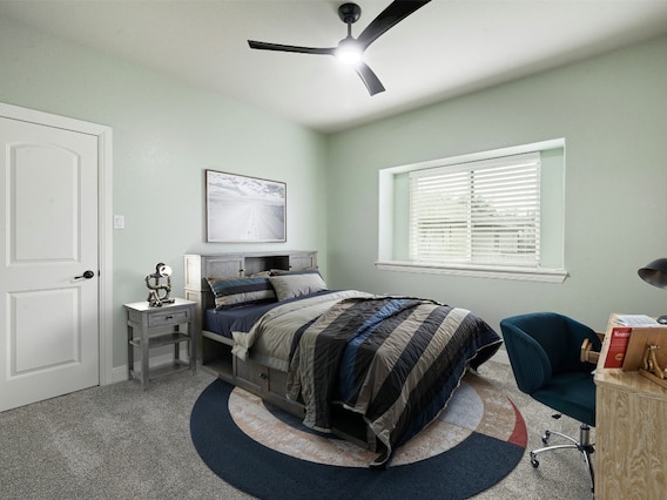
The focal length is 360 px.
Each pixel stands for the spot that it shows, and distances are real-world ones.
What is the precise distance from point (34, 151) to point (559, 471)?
13.5ft

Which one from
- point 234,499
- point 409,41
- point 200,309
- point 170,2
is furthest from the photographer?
point 200,309

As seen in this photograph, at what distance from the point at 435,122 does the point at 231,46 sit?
239 cm

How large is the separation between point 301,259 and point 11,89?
309cm

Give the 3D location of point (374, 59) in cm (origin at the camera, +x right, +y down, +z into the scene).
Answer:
(36, -169, 318)

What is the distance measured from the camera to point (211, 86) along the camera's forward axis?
3.75m

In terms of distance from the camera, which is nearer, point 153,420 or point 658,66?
point 153,420

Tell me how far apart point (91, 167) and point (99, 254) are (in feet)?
2.44

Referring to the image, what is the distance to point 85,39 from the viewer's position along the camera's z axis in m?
2.89

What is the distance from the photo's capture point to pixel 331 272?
536 centimetres

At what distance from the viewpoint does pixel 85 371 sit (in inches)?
118

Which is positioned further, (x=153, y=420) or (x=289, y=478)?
(x=153, y=420)

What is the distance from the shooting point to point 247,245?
4.31 metres

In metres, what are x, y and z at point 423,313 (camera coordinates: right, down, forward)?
(0.72, 0.51, 2.88)

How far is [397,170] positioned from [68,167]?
359 centimetres

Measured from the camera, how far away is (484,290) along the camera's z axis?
393 cm

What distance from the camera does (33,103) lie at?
2.72 meters

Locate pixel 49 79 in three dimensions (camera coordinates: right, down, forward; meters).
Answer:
(-2.25, -1.36, 2.80)

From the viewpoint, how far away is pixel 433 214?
15.1 feet

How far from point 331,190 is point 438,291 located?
2147mm

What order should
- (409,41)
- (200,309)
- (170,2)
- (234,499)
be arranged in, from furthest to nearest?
(200,309) → (409,41) → (170,2) → (234,499)

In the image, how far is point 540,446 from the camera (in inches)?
87.4

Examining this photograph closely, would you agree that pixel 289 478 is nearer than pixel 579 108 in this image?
Yes
